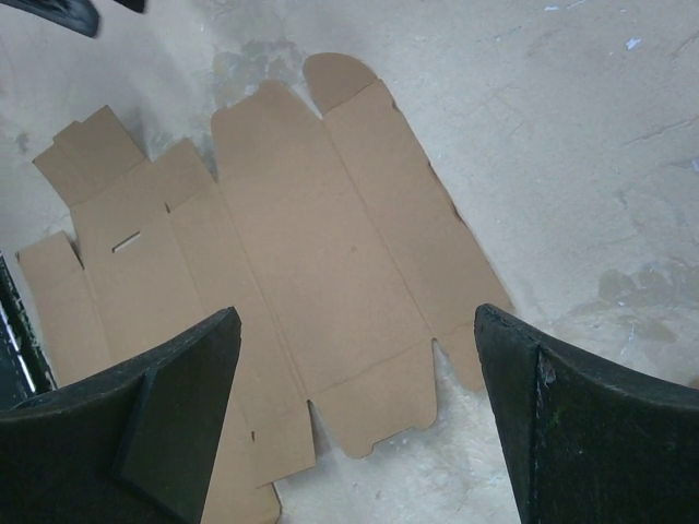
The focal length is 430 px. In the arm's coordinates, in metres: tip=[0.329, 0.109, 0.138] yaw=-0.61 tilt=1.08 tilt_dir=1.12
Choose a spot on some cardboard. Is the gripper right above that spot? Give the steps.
Cardboard: pixel (329, 231)
Spot straight below the gripper: (415, 324)
Offset right in the image ≈ -0.057 m
Offset up in the image ≈ 0.064 m
Image right, in the arm's axes = (cos(yaw), sin(yaw)) = (cos(-0.61), sin(-0.61)) = (0.820, -0.573)
Image up, in the arm's axes = (-sin(yaw), cos(yaw)) = (0.573, 0.820)
Move = offset right × image right + offset up × image up = -0.057 × (0.820, -0.573) + 0.064 × (0.573, 0.820) = (-0.010, 0.085) m
Goal = tip + move = (0.329, 0.109) + (-0.010, 0.085) = (0.319, 0.194) m
Distance to move = √((-0.010)² + 0.085²) = 0.086 m
Lined up (within 0.02 m)? 0.086 ≥ 0.02, so no
